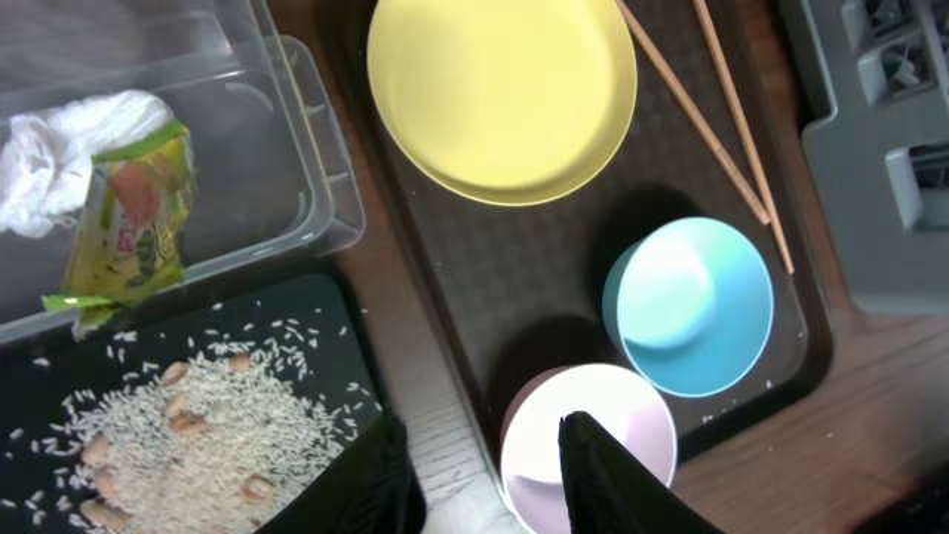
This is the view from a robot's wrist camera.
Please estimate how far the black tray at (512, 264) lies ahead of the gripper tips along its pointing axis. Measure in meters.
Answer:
0.236
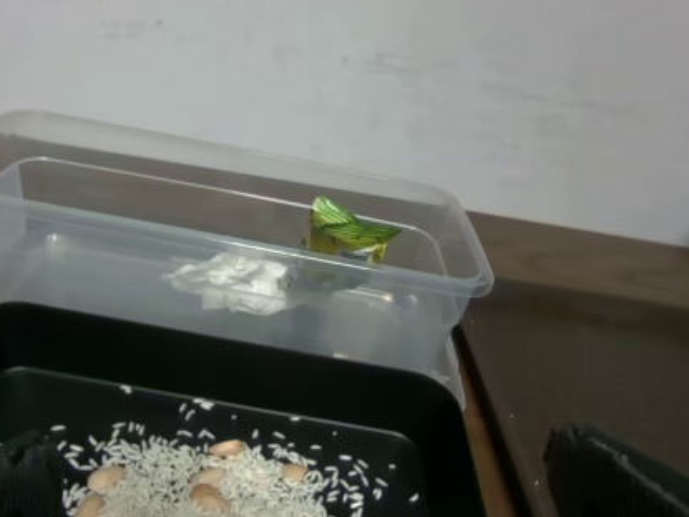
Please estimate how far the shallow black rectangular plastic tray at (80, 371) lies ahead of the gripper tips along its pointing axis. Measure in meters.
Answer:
0.183
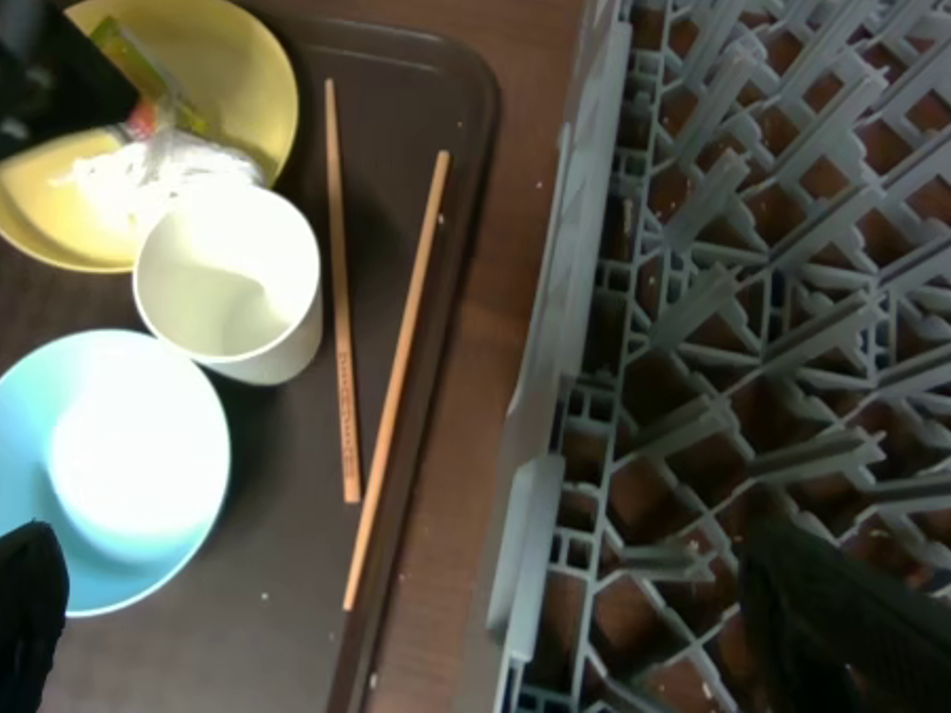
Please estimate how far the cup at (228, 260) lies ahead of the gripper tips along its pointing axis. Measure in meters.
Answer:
0.243
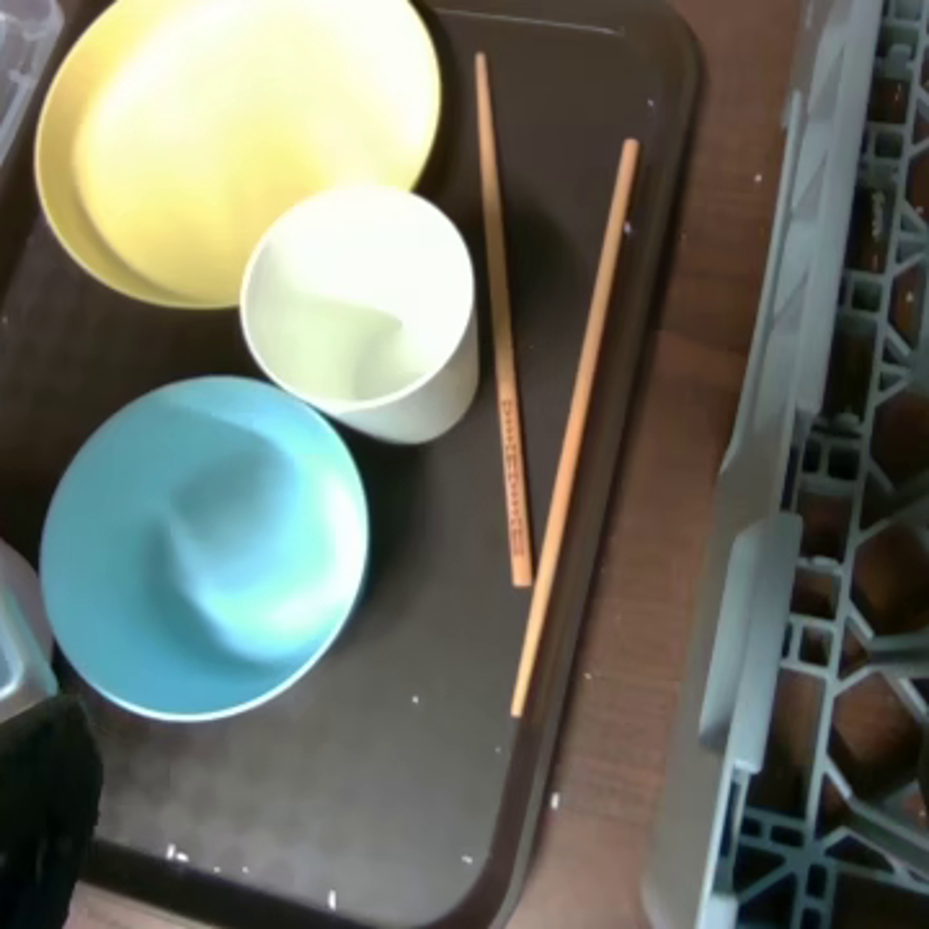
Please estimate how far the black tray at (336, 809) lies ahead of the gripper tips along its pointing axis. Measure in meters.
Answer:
0.154
